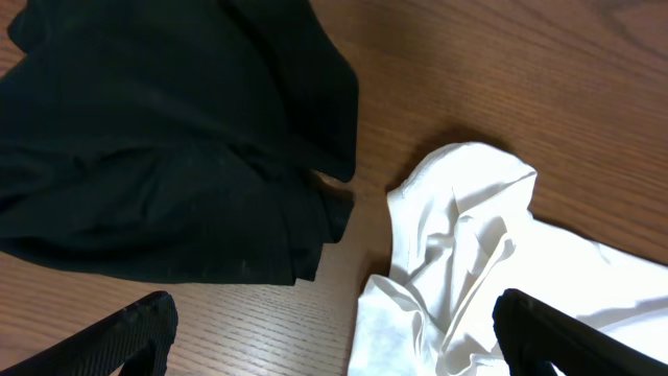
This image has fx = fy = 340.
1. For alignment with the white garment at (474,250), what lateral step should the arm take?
right: 12.1 cm
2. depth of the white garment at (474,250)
~29.5 cm
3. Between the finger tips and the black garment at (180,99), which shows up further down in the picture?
the finger tips
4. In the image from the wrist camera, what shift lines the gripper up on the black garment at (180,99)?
left: 11.3 cm, up: 2.2 cm
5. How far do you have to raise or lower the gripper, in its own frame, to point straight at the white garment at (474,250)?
down: 10.6 cm
